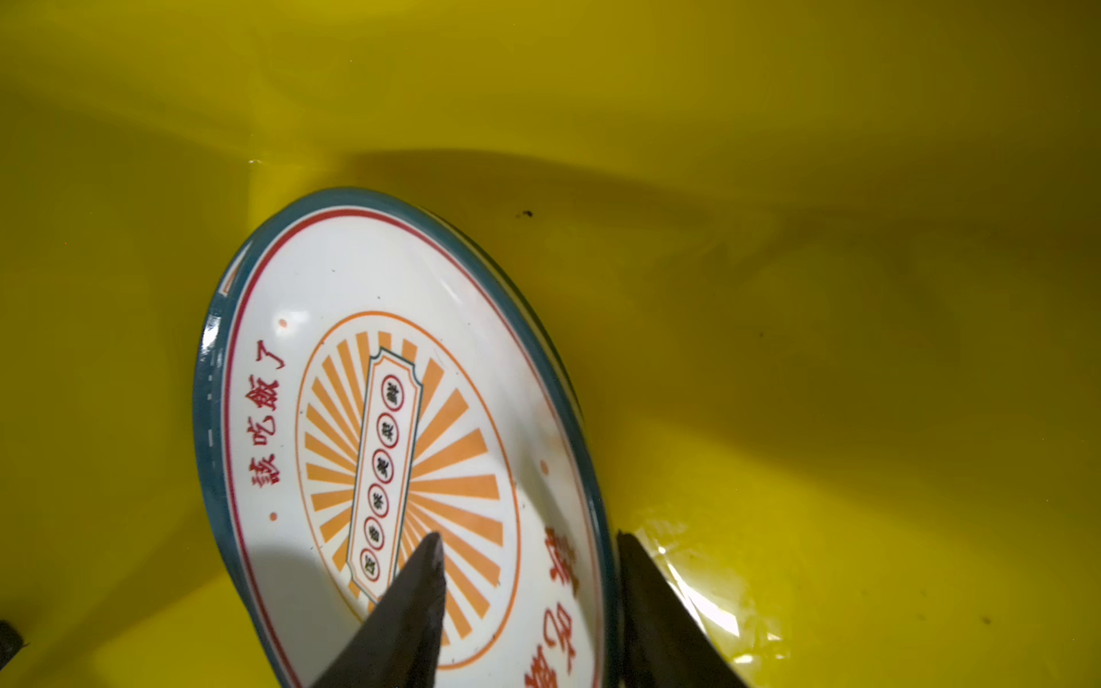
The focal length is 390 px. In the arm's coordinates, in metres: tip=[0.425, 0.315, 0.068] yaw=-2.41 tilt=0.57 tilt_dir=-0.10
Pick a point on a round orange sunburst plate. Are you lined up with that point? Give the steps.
Round orange sunburst plate: at (387, 423)
Where the gripper would land: (540, 535)
Offset right in the image ≈ -0.067 m
Offset up in the image ≈ 0.017 m
Image right, in the arm's axes = (cos(yaw), sin(yaw)) = (cos(-2.41), sin(-2.41)) = (-0.744, -0.668)
Image up, in the arm's axes = (-sin(yaw), cos(yaw)) = (0.668, -0.744)
Move = offset right × image right + offset up × image up = -0.067 × (-0.744, -0.668) + 0.017 × (0.668, -0.744) = (0.061, 0.032) m
Goal = tip + move = (0.425, 0.315) + (0.061, 0.032) = (0.486, 0.347) m
Length of the move = √(0.061² + 0.032²) = 0.069 m
Lined up (within 0.02 m)? 0.069 ≥ 0.02, so no
